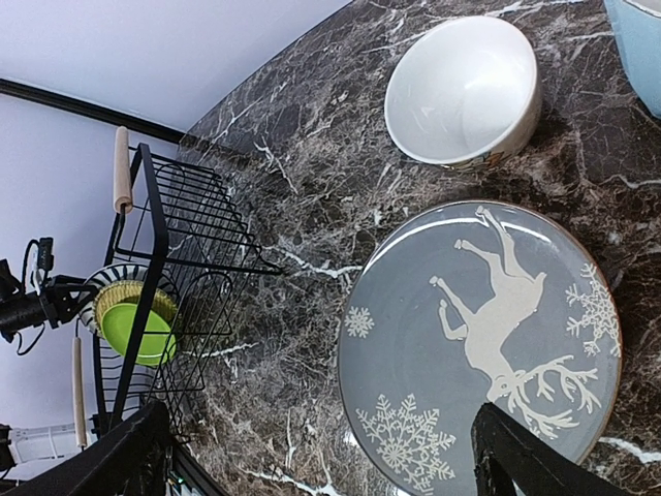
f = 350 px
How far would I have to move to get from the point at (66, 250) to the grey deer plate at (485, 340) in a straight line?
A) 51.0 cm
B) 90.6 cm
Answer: B
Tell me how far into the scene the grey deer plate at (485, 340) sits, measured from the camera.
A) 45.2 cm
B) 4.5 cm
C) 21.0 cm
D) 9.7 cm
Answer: C
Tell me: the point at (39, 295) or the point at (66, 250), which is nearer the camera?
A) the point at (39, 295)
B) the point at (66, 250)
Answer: A
